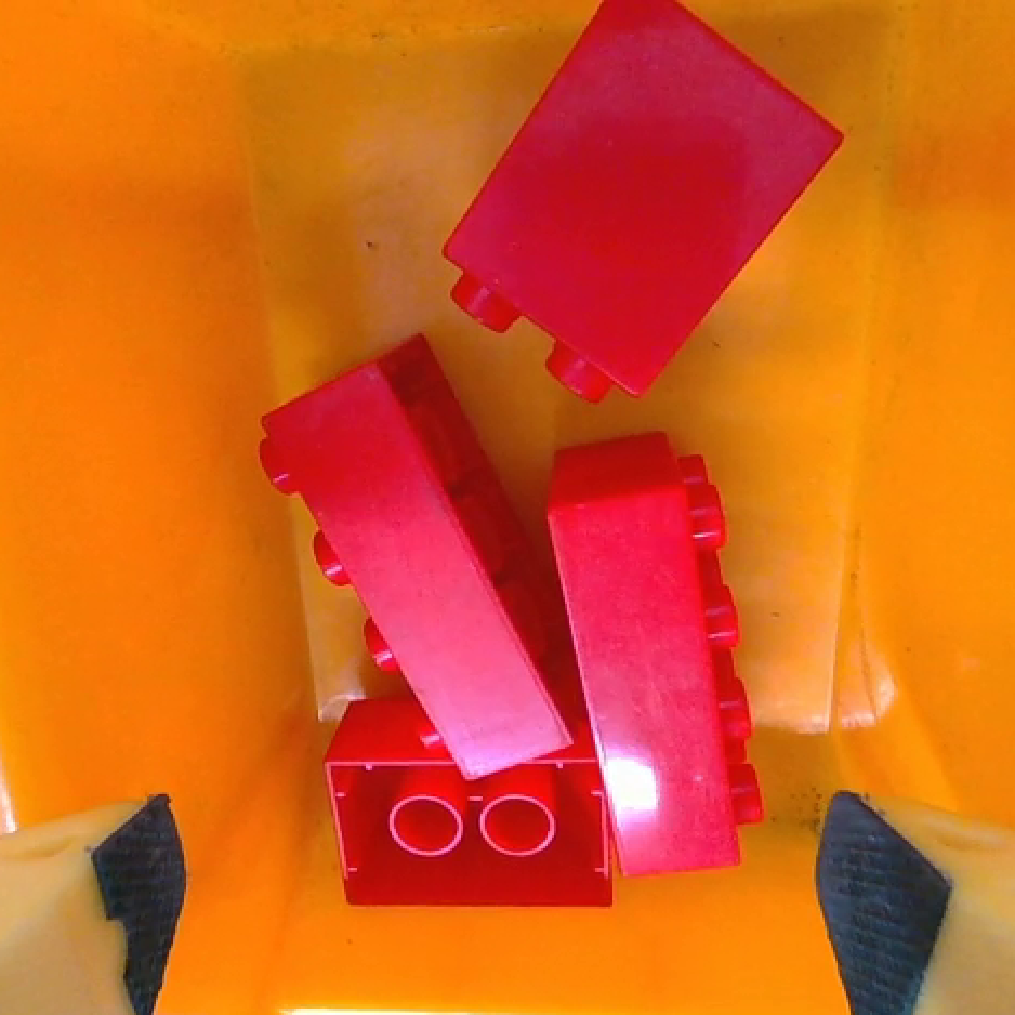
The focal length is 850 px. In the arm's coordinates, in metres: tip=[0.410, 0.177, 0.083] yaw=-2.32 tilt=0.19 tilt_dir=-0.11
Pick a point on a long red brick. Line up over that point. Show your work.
Long red brick: pixel (420, 576)
Going straight down, the gripper lands at: (524, 687)
Error right in the image ~ -0.014 m
Error up in the image ~ 0.017 m
Image right, in the arm's axes = (cos(yaw), sin(yaw)) = (cos(-2.32), sin(-2.32)) = (-0.681, -0.732)
Image up, in the arm's axes = (-sin(yaw), cos(yaw)) = (0.732, -0.681)
Move = error right * image right + error up * image up = -0.014 * (-0.681, -0.732) + 0.017 * (0.732, -0.681) = (0.022, -0.001) m
New position = tip + move = (0.410, 0.177) + (0.022, -0.001) = (0.432, 0.176) m
Distance to move = sqrt(0.022**2 + (-0.001)**2) = 0.022 m
Lined up before moving (within 0.02 m)? 0.022 >= 0.02, so no
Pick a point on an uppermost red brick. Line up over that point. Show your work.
Uppermost red brick: pixel (646, 185)
Going straight down, the gripper lands at: (524, 687)
Error right in the image ~ 0.014 m
Error up in the image ~ 0.068 m
Image right, in the arm's axes = (cos(yaw), sin(yaw)) = (cos(-2.32), sin(-2.32)) = (-0.681, -0.732)
Image up, in the arm's axes = (-sin(yaw), cos(yaw)) = (0.732, -0.681)
Move = error right * image right + error up * image up = 0.014 * (-0.681, -0.732) + 0.068 * (0.732, -0.681) = (0.040, -0.057) m
New position = tip + move = (0.410, 0.177) + (0.040, -0.057) = (0.450, 0.120) m
Distance to move = sqrt(0.040**2 + (-0.057)**2) = 0.070 m
Lined up before moving (within 0.02 m)? 0.070 >= 0.02, so no
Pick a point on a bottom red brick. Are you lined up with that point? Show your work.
Bottom red brick: pixel (453, 834)
Going straight down, the gripper lands at: (524, 687)
Error right in the image ~ -0.013 m
Error up in the image ~ -0.034 m
Image right, in the arm's axes = (cos(yaw), sin(yaw)) = (cos(-2.32), sin(-2.32)) = (-0.681, -0.732)
Image up, in the arm's axes = (-sin(yaw), cos(yaw)) = (0.732, -0.681)
Move = error right * image right + error up * image up = -0.013 * (-0.681, -0.732) + (-0.034) * (0.732, -0.681) = (-0.016, 0.033) m
New position = tip + move = (0.410, 0.177) + (-0.016, 0.033) = (0.394, 0.210) m
Distance to move = sqrt((-0.016)**2 + 0.033**2) = 0.037 m
Lined up (within 0.02 m)? 0.037 >= 0.02, so no
